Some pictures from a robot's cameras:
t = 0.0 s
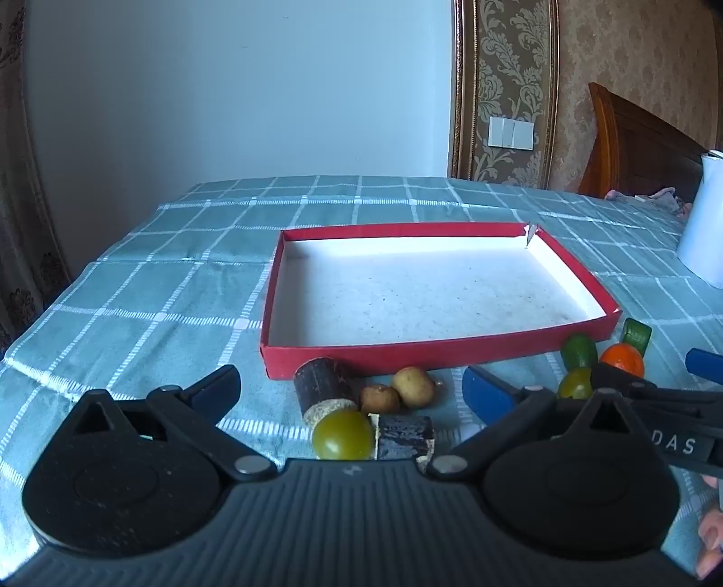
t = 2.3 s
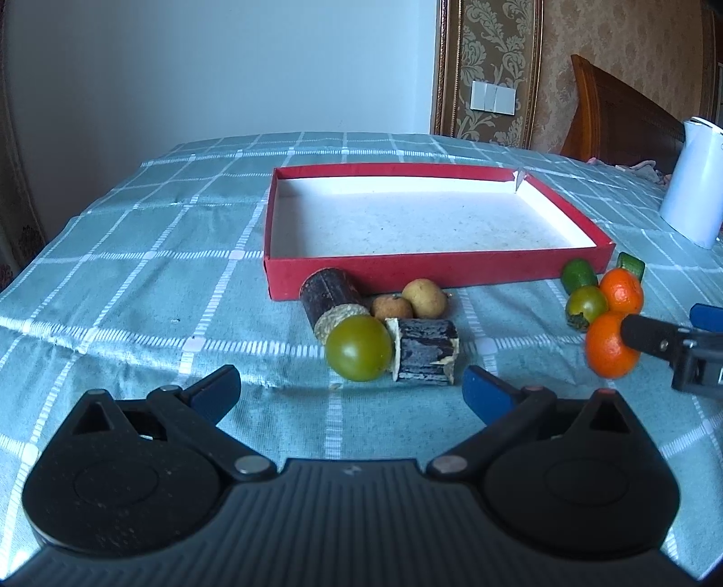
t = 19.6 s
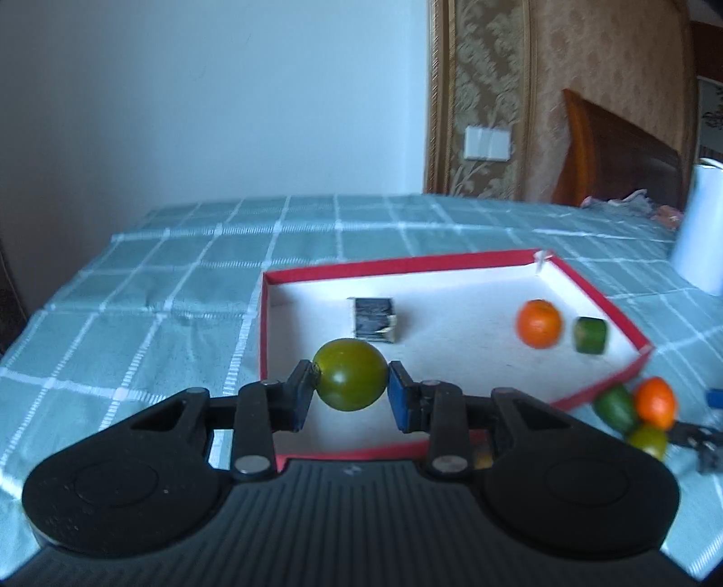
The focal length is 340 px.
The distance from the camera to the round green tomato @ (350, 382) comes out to 13.0 centimetres.
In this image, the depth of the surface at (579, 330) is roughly 23.8 centimetres.
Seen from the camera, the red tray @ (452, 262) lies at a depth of 32.7 centimetres.
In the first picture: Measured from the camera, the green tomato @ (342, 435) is 16.1 centimetres away.
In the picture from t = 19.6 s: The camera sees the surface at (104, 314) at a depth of 27.8 centimetres.
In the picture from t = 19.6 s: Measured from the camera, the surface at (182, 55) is 55.7 centimetres away.
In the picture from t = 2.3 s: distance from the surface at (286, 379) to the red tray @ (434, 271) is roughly 11.8 centimetres
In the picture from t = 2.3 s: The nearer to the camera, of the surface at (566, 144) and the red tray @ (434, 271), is the red tray @ (434, 271).
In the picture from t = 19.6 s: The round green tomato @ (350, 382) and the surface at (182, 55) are 80.1 centimetres apart.
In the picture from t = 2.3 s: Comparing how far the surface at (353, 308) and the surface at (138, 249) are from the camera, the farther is the surface at (138, 249).
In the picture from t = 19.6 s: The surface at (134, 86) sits 54.7 centimetres from the camera.
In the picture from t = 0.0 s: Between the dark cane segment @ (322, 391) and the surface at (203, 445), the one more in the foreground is the surface at (203, 445).
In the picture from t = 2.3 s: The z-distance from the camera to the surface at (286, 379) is 17.0 centimetres.
